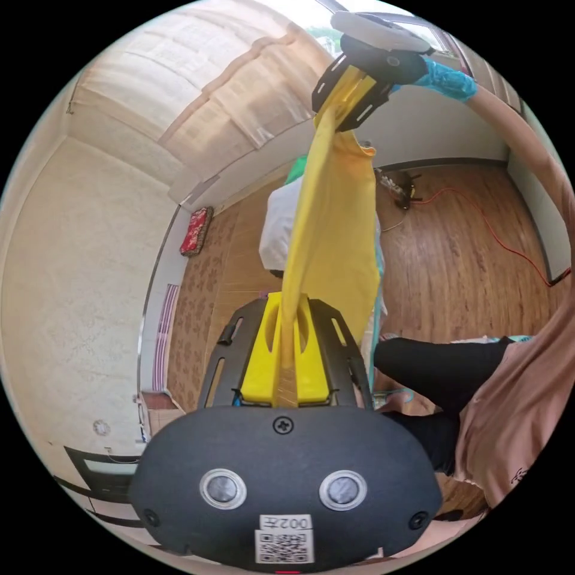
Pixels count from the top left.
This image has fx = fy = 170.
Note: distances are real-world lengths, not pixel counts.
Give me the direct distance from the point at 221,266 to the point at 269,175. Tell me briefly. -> Best guess: 0.881 meters.
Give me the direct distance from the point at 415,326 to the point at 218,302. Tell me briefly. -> Best guess: 1.329 meters.
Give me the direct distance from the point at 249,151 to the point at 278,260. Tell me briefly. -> Best guess: 1.201 meters.
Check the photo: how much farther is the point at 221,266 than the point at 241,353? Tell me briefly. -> Roughly 1.197 meters.
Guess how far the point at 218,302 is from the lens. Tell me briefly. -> Depth: 1.157 meters.
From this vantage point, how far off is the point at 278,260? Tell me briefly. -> 0.488 meters, roughly.
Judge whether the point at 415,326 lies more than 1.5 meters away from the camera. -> No.
